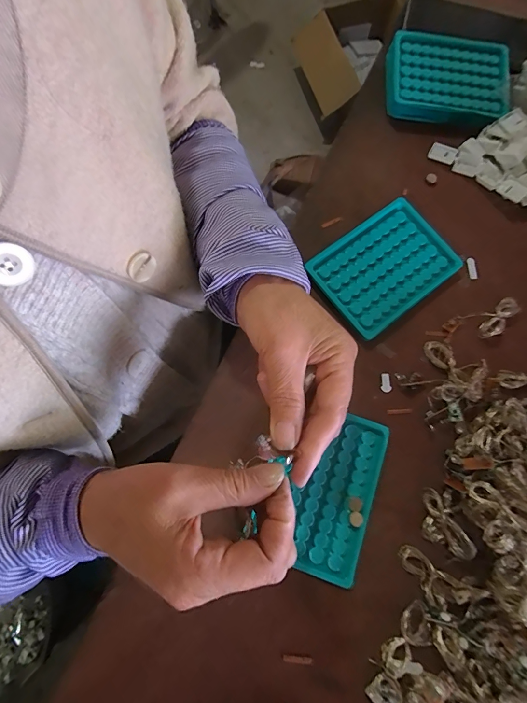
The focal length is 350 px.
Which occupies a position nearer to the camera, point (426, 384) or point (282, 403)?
point (282, 403)

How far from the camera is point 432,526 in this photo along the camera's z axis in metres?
0.299

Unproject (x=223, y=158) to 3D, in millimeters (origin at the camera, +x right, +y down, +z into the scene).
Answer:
(-34, -166, 301)

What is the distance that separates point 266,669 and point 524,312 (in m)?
0.394

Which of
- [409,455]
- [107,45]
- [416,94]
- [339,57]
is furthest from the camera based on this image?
[339,57]

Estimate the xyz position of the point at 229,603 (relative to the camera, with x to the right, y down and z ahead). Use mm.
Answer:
(-27, 198, 279)

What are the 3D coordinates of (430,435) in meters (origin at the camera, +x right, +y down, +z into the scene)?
(0.152, 0.077, 0.323)

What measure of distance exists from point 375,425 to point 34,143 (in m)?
0.309

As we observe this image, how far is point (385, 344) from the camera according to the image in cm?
34.9

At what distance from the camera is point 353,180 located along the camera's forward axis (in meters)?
0.393

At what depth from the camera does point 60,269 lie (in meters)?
0.219

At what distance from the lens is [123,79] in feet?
0.671

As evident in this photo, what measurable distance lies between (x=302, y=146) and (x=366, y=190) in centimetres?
118.0

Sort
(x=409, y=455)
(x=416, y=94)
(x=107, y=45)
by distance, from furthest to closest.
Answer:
(x=416, y=94) → (x=409, y=455) → (x=107, y=45)

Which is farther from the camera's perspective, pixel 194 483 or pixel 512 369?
pixel 512 369

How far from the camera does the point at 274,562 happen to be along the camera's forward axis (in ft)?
0.612

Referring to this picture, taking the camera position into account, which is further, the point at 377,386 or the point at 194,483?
the point at 377,386

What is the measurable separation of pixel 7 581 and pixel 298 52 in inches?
68.23

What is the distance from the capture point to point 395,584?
29.2 centimetres

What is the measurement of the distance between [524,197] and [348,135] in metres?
0.203

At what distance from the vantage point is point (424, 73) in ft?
1.314

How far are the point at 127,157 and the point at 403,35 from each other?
39.5cm

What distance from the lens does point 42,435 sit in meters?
0.243
